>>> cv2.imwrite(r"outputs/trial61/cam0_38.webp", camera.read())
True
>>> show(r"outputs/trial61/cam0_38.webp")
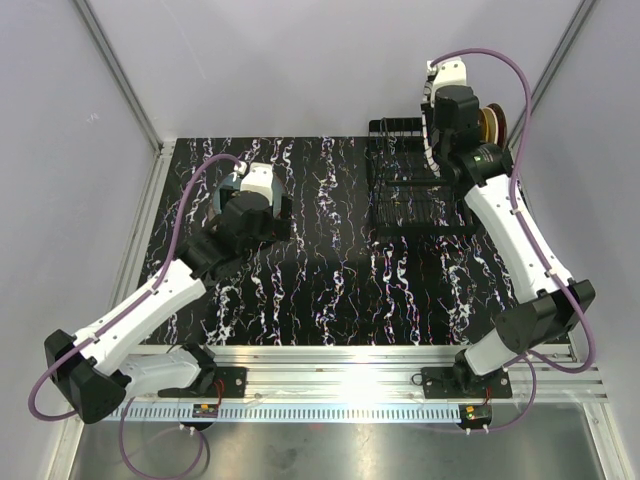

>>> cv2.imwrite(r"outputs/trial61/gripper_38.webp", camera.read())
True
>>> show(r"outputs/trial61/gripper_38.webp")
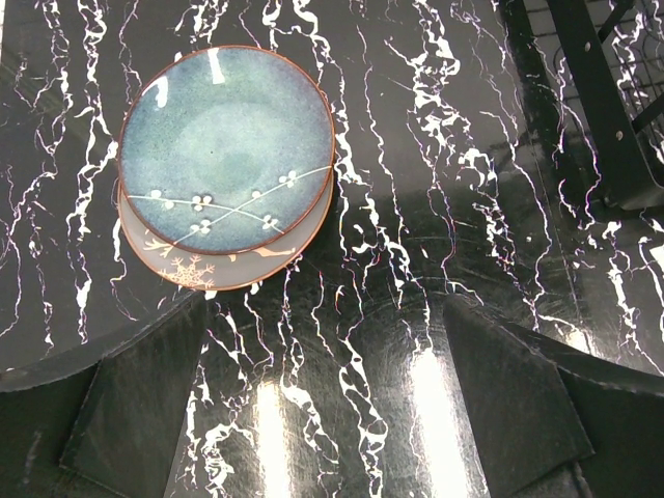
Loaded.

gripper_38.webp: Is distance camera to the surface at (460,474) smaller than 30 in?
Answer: yes
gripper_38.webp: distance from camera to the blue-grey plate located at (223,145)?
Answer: 16.0 in
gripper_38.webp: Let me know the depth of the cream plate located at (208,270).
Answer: 14.9 in
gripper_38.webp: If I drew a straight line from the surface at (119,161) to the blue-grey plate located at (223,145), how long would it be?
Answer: 3.9 in
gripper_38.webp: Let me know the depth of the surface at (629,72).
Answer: 17.0 in
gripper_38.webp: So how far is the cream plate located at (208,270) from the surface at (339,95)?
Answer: 9.3 in
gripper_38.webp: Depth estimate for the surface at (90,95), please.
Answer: 18.4 in
